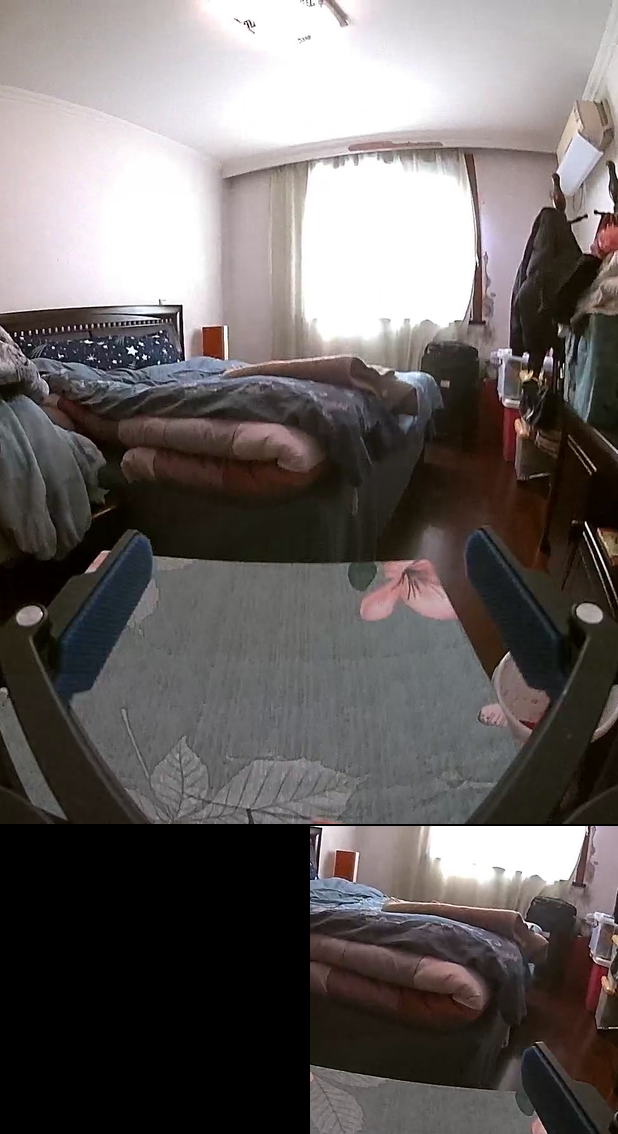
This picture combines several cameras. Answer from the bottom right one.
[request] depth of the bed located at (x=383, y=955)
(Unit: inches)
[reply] 34.1
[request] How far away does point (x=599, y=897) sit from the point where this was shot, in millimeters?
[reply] 3141
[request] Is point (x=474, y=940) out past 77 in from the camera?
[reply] no
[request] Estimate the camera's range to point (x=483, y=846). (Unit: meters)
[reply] 3.233
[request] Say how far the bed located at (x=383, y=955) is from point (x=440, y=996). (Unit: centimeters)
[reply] 18.2
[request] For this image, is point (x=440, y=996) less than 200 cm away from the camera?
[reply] yes
